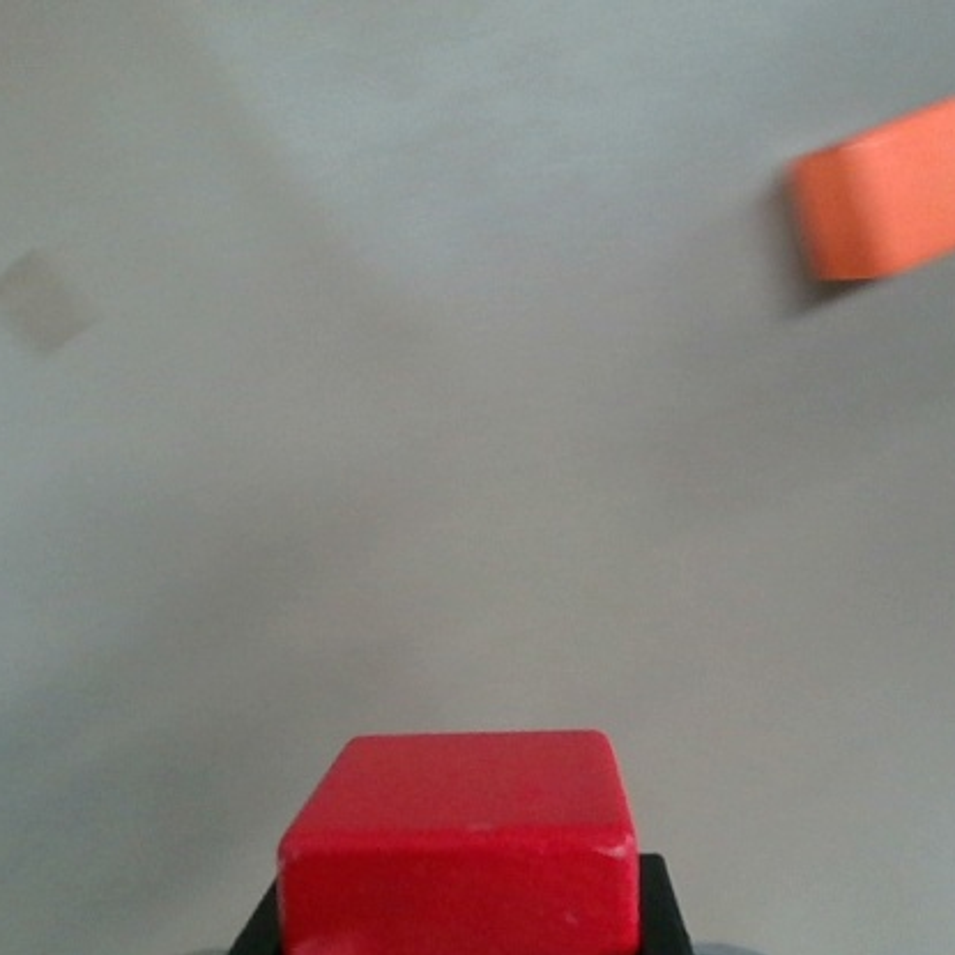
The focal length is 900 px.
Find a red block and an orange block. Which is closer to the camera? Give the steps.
Red block: pixel (456, 910), depth ≈ 12.1 cm
Orange block: pixel (898, 189), depth ≈ 31.7 cm
Comparison: 12.1 < 31.7
Closer to the camera: red block
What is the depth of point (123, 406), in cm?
32.4
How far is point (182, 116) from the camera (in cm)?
30.2
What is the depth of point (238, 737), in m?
0.367
